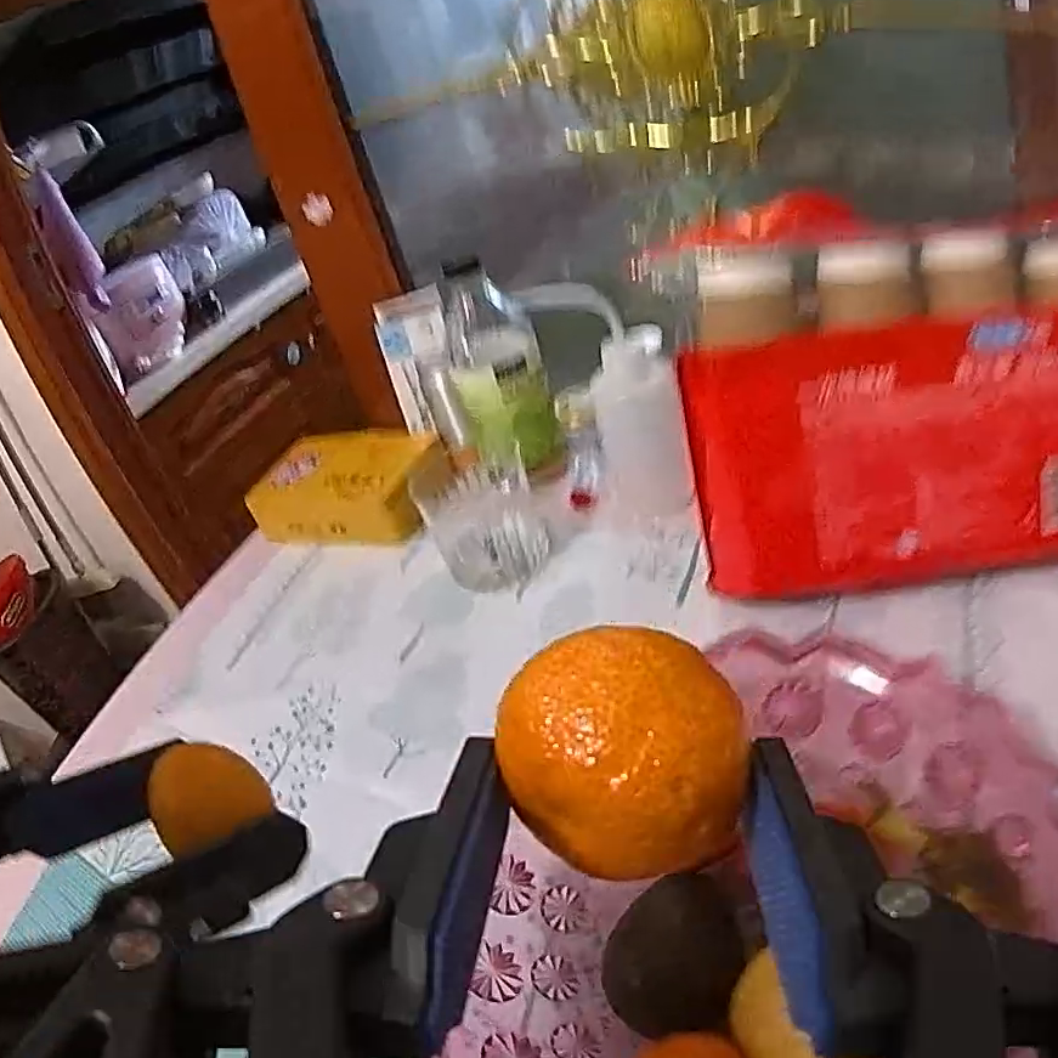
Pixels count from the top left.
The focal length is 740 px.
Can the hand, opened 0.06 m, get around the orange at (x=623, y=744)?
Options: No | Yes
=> Yes
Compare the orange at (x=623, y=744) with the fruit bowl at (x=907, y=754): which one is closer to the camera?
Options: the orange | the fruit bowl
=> the orange
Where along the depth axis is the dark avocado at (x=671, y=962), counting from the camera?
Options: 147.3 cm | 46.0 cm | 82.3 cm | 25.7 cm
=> 25.7 cm
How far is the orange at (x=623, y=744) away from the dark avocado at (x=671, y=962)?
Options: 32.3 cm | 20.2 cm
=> 20.2 cm
